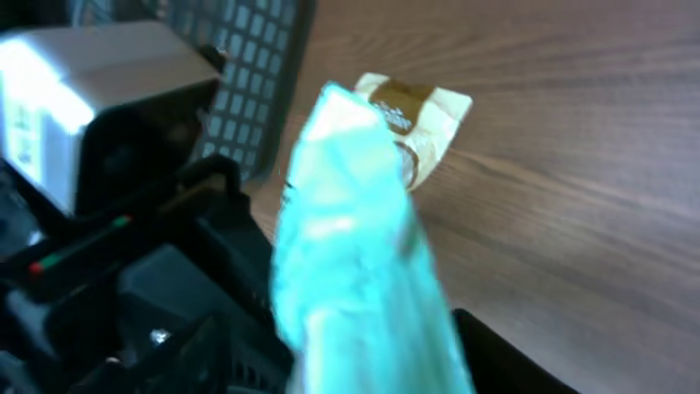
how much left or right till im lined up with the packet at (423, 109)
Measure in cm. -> Right: 8.0 cm.
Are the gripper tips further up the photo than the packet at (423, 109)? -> No.
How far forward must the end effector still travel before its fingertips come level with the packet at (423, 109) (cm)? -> 31.5 cm.
